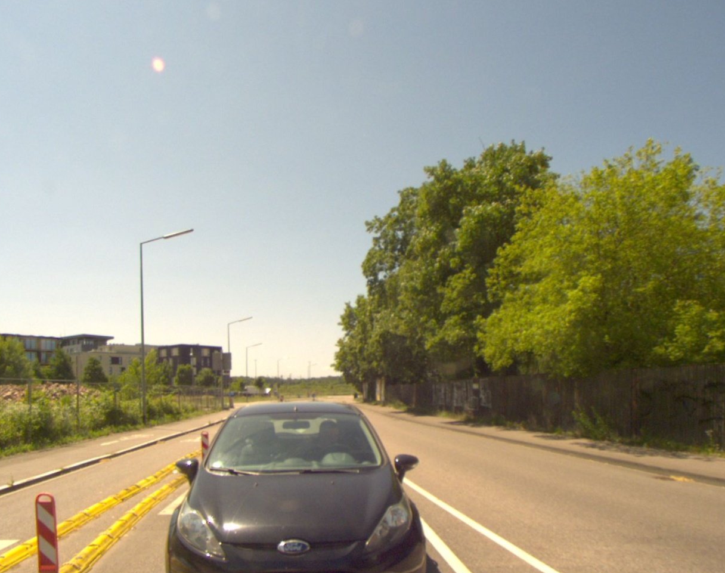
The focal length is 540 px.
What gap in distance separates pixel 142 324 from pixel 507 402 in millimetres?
16144

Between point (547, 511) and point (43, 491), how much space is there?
8.37m

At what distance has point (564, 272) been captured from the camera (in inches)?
638

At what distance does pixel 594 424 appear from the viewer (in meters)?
16.9

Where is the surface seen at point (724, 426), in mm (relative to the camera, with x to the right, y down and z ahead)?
(7922, 3170, 12497)

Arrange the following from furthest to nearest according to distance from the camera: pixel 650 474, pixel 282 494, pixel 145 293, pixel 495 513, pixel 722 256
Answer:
pixel 145 293 → pixel 722 256 → pixel 650 474 → pixel 495 513 → pixel 282 494

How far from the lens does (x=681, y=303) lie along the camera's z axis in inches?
587

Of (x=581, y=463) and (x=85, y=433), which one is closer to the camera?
(x=581, y=463)

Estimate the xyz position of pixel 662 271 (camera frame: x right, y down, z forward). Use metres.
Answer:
(7.24, -0.23, 14.45)

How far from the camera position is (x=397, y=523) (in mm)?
3335

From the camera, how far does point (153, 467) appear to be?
11.6 metres

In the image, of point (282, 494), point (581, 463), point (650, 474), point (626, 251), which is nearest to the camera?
point (282, 494)

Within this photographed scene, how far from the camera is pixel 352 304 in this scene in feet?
216

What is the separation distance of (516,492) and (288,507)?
683cm

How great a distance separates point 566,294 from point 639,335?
2.12 meters

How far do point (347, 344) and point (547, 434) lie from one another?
43852 mm

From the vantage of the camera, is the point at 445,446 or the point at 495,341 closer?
the point at 445,446

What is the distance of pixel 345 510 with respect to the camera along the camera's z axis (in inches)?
131

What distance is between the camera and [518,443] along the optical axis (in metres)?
16.4

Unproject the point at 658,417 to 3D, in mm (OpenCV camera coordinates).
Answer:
(7550, 3443, 14442)

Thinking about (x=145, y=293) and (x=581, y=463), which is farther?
(x=145, y=293)

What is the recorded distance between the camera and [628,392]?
15634 mm

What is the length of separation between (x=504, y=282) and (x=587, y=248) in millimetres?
9205
